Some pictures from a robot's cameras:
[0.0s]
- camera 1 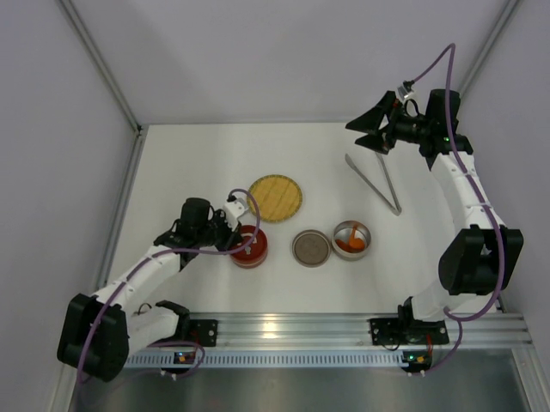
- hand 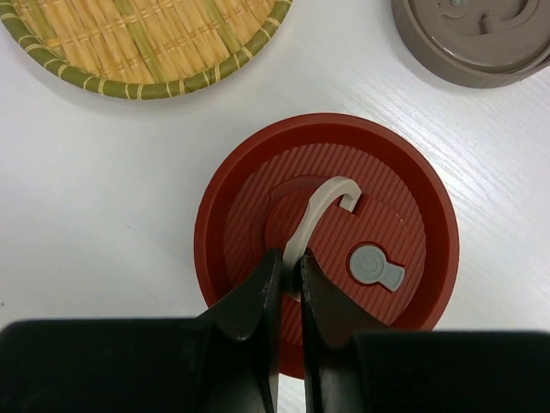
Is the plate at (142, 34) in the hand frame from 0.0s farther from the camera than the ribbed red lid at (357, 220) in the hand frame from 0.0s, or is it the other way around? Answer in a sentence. Of the plate at (142, 34) in the hand frame from 0.0s and the ribbed red lid at (357, 220) in the hand frame from 0.0s, the more distant from the viewpoint is the plate.
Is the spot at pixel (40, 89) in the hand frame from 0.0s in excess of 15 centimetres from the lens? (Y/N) Y
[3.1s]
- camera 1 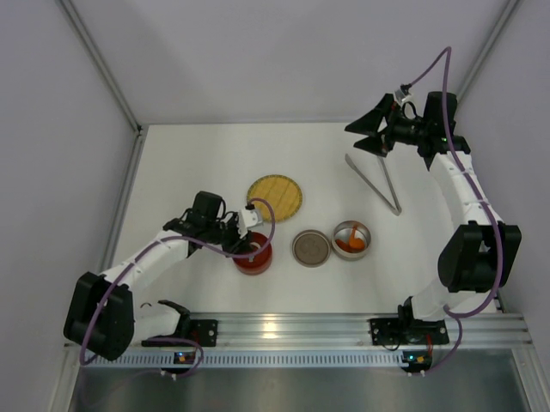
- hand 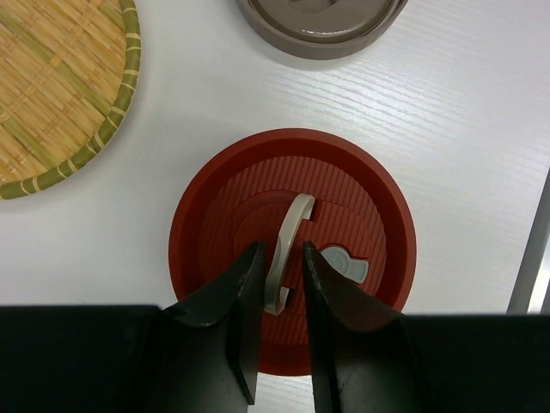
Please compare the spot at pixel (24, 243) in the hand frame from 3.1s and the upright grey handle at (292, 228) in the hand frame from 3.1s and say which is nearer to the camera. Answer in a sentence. Weighing the spot at pixel (24, 243) in the hand frame from 3.1s against the upright grey handle at (292, 228) in the hand frame from 3.1s for camera distance, the nearer is the upright grey handle at (292, 228) in the hand frame from 3.1s.
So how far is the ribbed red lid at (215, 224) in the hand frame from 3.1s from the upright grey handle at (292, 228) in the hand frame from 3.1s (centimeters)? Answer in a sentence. The actual distance between the ribbed red lid at (215, 224) in the hand frame from 3.1s and the upright grey handle at (292, 228) in the hand frame from 3.1s is close to 4.0 centimetres.
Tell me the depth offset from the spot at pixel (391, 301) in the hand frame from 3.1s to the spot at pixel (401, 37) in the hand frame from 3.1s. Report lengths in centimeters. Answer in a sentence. Along the viewing axis, the spot at pixel (401, 37) in the hand frame from 3.1s lies beyond the spot at pixel (391, 301) in the hand frame from 3.1s by 6.5 centimetres.
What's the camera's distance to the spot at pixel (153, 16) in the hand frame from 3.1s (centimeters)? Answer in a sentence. The spot at pixel (153, 16) in the hand frame from 3.1s is at a depth of 21.2 centimetres.
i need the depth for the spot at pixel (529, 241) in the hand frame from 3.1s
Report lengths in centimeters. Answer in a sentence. The depth of the spot at pixel (529, 241) in the hand frame from 3.1s is 22.4 centimetres.
